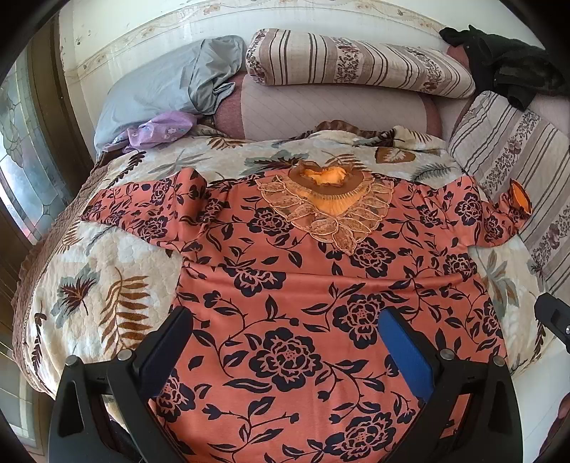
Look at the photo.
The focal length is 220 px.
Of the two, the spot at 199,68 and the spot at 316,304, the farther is the spot at 199,68.
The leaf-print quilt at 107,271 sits 288 mm from the camera.
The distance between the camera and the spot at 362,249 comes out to 314 mm.
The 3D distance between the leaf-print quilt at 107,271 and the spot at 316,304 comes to 349 mm.
